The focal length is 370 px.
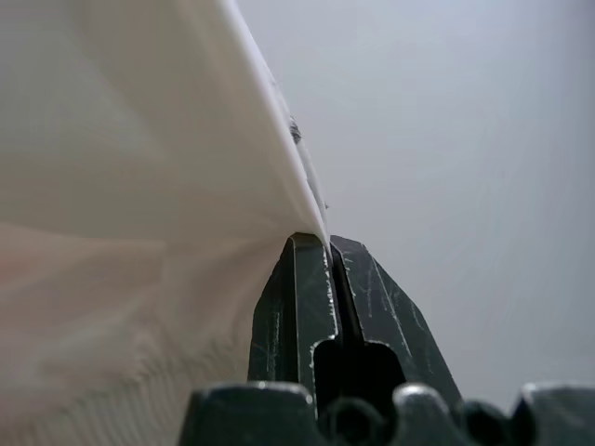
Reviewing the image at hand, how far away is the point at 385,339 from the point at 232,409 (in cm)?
2.7

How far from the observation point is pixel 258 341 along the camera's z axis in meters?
0.064

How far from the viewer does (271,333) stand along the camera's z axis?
2.51 inches

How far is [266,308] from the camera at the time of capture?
0.227 ft

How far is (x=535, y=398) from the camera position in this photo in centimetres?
4.7

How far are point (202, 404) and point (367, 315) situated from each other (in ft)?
0.101

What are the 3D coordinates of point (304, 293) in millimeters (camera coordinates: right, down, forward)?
(2, 13, 67)

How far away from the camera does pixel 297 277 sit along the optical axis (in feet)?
0.231

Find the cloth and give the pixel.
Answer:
(140, 186)

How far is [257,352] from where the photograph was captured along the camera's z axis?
6.2cm

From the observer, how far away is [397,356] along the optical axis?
58 millimetres

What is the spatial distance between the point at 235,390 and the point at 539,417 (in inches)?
1.51

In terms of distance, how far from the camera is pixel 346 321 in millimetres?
66

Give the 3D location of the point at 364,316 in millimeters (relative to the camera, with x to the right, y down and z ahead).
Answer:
(12, 16, 63)
